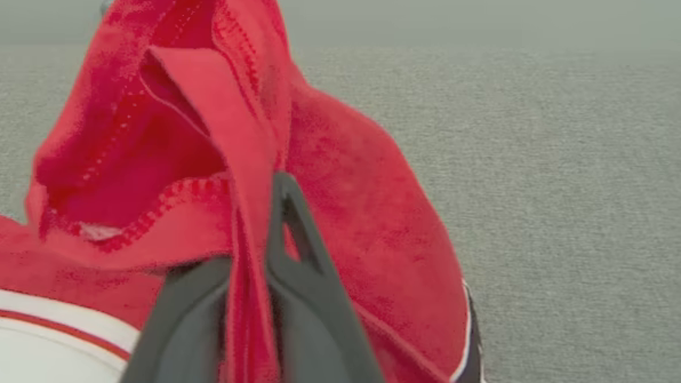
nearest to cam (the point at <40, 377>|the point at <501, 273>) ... point at <40, 377>
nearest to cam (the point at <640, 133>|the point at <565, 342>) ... point at <565, 342>
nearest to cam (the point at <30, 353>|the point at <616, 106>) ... point at <30, 353>
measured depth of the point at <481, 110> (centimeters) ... 39
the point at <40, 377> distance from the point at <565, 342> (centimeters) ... 23
